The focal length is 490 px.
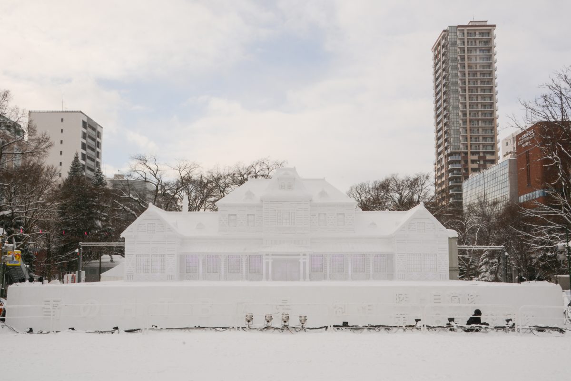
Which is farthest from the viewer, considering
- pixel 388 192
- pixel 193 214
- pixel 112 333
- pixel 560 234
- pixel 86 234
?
pixel 388 192

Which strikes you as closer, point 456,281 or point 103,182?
point 456,281

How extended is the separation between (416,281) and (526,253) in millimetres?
19971

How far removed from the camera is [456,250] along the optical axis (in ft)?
127

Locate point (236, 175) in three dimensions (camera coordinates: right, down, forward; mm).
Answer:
(-6131, -1807, 60688)

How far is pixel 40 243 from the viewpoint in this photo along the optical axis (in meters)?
54.9

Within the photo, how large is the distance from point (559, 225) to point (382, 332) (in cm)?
1382

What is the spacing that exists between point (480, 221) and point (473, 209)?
8.32 metres

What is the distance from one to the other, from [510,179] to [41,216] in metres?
66.8

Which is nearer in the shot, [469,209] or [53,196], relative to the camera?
[53,196]

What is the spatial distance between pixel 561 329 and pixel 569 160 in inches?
643

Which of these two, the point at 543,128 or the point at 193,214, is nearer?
the point at 543,128

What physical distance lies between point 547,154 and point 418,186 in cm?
2976

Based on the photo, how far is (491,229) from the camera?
57625 mm

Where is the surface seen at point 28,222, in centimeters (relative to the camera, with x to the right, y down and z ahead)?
(-2300, 287, 4359)

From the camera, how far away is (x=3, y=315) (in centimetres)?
2188

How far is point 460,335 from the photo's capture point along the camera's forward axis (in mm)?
17922

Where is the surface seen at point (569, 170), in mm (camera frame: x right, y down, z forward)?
(16813, -1168, 28828)

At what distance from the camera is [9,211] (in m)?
29.8

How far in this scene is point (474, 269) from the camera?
187ft

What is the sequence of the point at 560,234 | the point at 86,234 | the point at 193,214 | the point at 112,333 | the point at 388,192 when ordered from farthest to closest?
1. the point at 388,192
2. the point at 86,234
3. the point at 193,214
4. the point at 560,234
5. the point at 112,333

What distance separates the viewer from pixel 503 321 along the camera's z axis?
71.2ft

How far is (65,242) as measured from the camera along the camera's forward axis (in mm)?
51750
